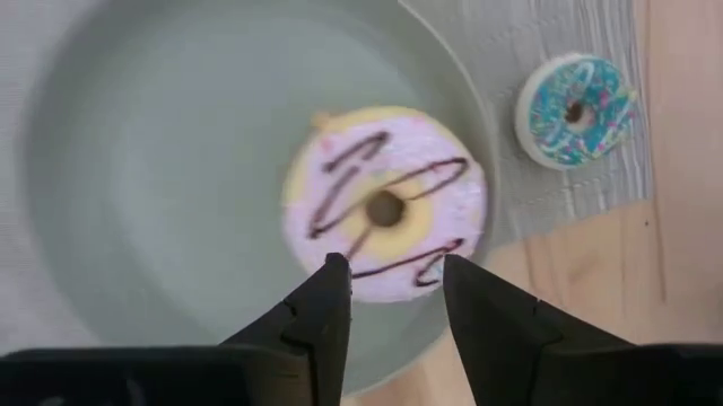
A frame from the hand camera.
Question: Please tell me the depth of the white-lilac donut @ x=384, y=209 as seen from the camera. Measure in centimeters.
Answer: The z-distance from the camera to the white-lilac donut @ x=384, y=209 is 14.4 cm.

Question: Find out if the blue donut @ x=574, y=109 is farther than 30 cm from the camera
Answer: No.

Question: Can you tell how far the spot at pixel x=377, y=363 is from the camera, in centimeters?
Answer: The spot at pixel x=377, y=363 has a depth from the camera of 17.8 cm.

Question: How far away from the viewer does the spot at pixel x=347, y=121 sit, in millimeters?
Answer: From the lens, the spot at pixel x=347, y=121 is about 135 mm away.

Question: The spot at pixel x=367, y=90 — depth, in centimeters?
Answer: The spot at pixel x=367, y=90 has a depth from the camera of 15.7 cm.

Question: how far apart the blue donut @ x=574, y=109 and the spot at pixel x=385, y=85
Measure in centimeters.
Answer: A string stretched from the blue donut @ x=574, y=109 to the spot at pixel x=385, y=85 would measure 8.2 cm.

